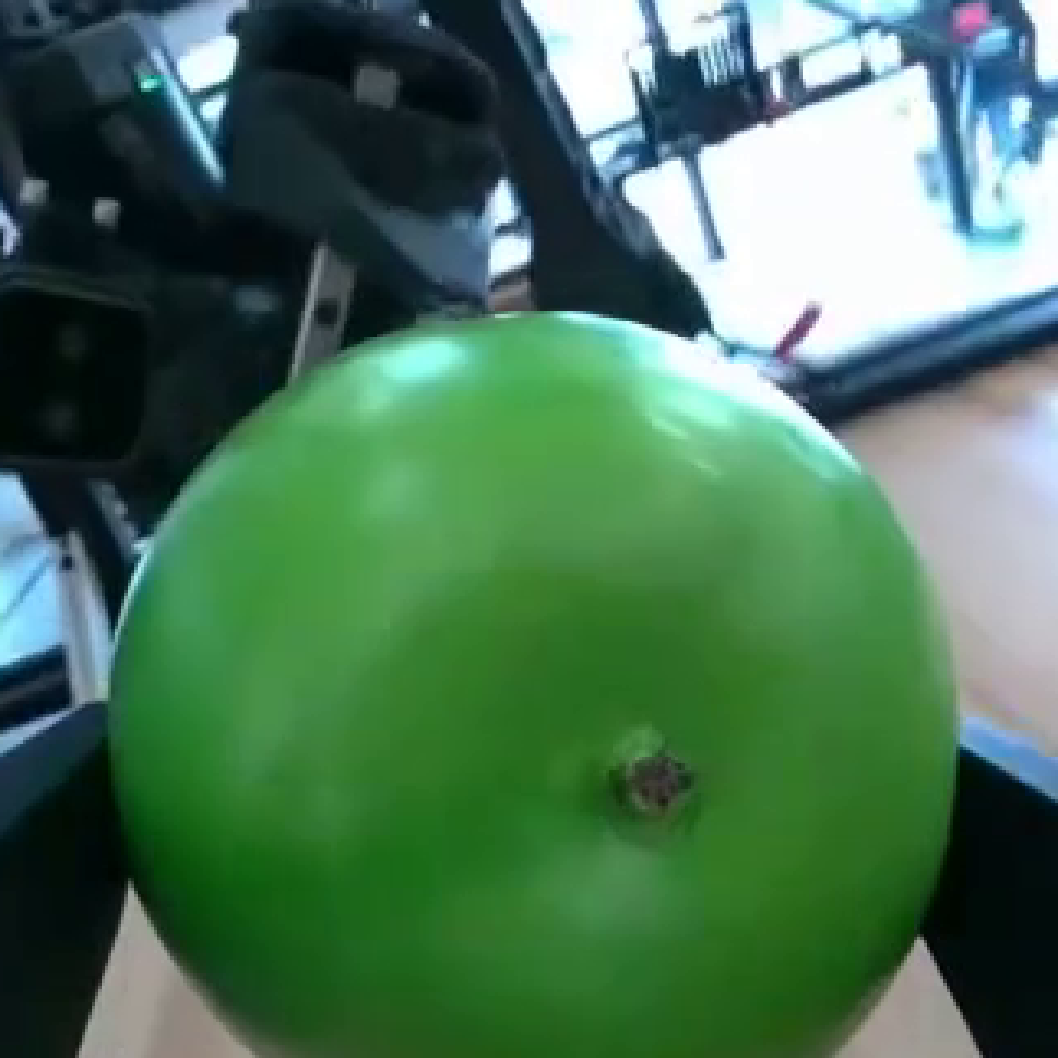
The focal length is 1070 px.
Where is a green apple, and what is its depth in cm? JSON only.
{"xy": [525, 768], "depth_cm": 7.5}
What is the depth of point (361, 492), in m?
0.077
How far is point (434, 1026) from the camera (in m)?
0.077
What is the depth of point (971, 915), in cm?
9.1
